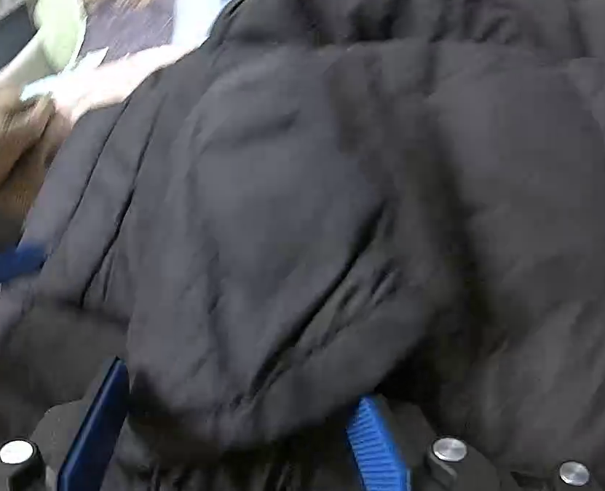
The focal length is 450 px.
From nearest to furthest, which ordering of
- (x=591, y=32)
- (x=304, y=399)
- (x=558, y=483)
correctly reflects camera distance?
(x=558, y=483)
(x=304, y=399)
(x=591, y=32)

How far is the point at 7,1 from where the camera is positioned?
2341 millimetres

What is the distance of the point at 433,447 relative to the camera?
0.079 meters

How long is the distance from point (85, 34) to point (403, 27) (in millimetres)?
1215

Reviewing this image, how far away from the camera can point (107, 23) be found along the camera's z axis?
104.6cm

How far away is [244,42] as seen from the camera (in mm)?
238

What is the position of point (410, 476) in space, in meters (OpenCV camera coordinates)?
(0.021, 0.042, 0.074)

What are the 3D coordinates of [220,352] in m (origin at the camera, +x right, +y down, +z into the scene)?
(-0.020, 0.027, 0.108)

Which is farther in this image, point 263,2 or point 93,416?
point 263,2

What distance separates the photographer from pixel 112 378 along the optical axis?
0.326ft

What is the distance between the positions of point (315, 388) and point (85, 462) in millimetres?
55

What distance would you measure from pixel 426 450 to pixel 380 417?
0.052 feet

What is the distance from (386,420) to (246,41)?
217 mm

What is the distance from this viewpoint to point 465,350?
0.132 metres

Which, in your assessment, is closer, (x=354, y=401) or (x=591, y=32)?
(x=354, y=401)

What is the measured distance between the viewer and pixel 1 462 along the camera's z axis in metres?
0.062

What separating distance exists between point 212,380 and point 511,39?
0.650 feet

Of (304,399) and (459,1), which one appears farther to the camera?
(459,1)

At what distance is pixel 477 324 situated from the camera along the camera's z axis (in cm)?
13.5

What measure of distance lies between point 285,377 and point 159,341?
3.7cm

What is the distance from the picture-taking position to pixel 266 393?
0.103 meters

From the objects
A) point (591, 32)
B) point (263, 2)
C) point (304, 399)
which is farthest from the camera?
point (263, 2)

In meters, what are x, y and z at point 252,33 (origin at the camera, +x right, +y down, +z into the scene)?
(-0.025, -0.120, 0.235)
